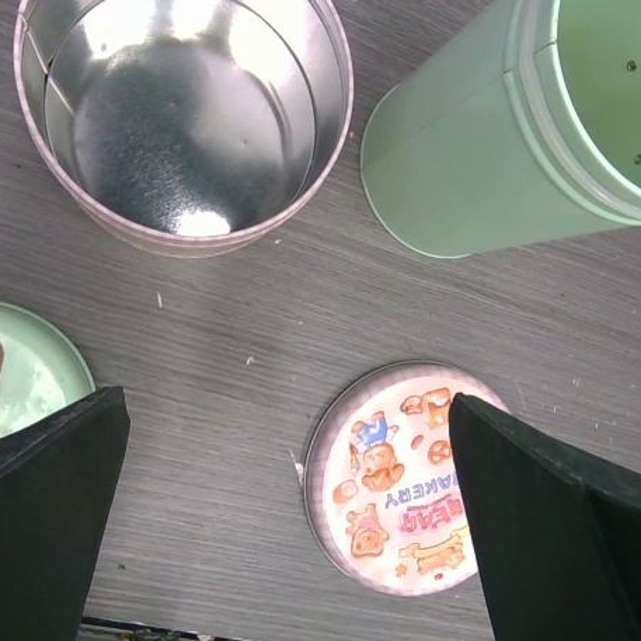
From the camera's view, if the gripper moved a little rightward, would the space between it and the printed round lid located at (400, 478) get smaller or larger?
Answer:
Smaller.
If the camera image were accidentally flipped horizontally twice, which side of the gripper would the printed round lid located at (400, 478) be on, right or left?
Answer:
Right.
When the open metal tin located at (184, 114) is dragged toward the photo's centre, which side of it trails, left or right?
Answer:
Left.
